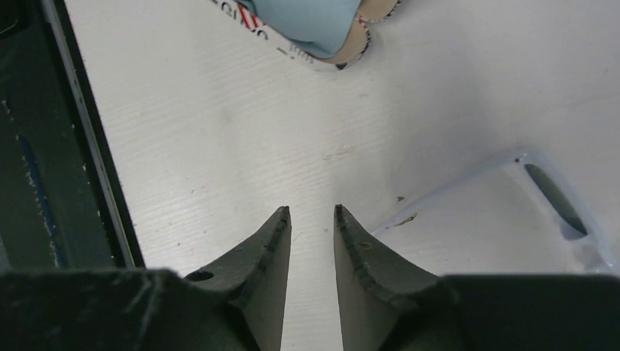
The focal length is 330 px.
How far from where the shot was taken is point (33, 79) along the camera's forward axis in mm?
306

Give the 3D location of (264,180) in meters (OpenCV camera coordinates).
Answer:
(-0.036, 0.005, 0.258)

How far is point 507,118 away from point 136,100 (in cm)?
28.7

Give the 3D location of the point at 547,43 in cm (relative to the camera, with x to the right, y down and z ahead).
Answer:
(14.9, -8.3, 20.3)

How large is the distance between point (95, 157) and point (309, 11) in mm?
234

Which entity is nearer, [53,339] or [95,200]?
[53,339]

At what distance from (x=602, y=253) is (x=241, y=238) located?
252mm

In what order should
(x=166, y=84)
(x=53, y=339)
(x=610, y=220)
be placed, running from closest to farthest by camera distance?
1. (x=53, y=339)
2. (x=610, y=220)
3. (x=166, y=84)

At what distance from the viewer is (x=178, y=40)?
263mm

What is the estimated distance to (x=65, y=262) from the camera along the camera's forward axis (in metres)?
0.322

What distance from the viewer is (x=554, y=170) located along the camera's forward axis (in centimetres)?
20.8

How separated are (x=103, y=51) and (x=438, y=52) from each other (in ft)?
0.895

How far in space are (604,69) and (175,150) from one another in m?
0.306

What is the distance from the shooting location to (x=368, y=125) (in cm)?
23.5

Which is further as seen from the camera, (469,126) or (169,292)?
(469,126)

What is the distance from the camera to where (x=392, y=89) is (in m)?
0.228

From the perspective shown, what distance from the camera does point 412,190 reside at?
9.11 inches

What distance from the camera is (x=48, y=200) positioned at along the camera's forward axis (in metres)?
0.319

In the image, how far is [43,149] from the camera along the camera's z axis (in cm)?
31.3

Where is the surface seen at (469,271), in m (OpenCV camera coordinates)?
(0.112, 0.067, 0.227)

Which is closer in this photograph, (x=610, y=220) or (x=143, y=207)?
(x=610, y=220)

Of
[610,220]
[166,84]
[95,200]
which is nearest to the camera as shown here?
[610,220]

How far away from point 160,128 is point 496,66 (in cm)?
25.8
